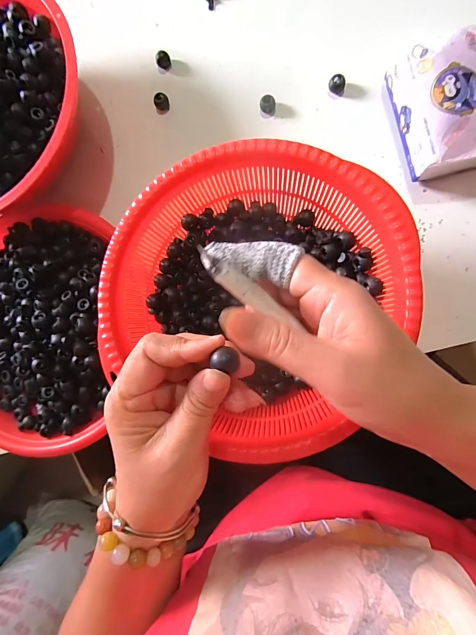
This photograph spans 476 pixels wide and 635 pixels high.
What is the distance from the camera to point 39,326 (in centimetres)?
30.2

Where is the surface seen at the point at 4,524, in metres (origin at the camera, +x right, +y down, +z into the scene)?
(-0.614, 0.543, 0.841)

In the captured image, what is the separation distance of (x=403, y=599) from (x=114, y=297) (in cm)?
26.5

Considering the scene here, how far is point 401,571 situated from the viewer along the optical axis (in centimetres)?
17.7

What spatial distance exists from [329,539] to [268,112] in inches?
14.77

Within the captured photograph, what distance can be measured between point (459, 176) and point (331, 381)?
0.279 metres

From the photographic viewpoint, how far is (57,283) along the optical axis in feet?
1.034

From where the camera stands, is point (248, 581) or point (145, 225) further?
point (145, 225)

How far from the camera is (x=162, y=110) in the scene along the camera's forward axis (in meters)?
0.344

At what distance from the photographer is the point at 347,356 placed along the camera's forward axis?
0.139 m

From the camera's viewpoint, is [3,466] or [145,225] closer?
[145,225]

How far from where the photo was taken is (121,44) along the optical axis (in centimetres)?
34.8

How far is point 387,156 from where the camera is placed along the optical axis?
30.8 centimetres

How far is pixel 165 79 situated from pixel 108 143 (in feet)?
0.300

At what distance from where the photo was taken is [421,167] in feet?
0.907

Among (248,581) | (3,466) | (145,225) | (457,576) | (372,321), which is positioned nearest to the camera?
(372,321)

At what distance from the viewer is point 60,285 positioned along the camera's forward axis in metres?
0.316

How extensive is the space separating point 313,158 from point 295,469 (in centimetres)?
31.0

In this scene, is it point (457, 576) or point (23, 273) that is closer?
point (457, 576)

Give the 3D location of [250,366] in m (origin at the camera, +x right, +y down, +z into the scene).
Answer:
(0.007, 0.027, 0.175)

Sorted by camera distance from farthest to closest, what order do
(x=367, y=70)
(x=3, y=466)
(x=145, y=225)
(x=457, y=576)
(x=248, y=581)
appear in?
1. (x=3, y=466)
2. (x=367, y=70)
3. (x=145, y=225)
4. (x=248, y=581)
5. (x=457, y=576)

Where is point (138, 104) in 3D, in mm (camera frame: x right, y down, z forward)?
(-108, -230, 346)

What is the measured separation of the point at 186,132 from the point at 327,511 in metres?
0.400
